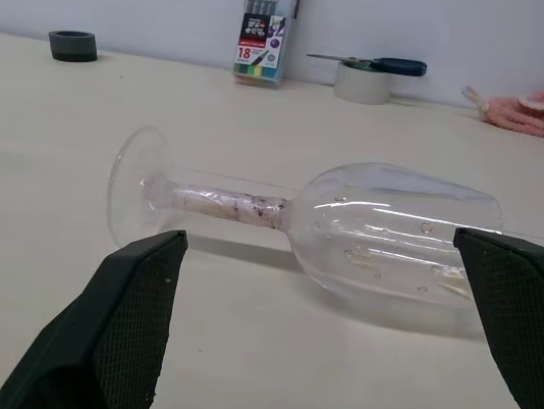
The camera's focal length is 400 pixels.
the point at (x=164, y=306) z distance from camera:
8.7 centimeters
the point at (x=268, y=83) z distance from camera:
62.6 centimeters
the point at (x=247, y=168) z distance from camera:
33.5 centimeters
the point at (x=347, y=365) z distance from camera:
16.5 centimeters
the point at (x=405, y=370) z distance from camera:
16.4 centimeters
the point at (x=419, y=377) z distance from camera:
16.0 centimeters
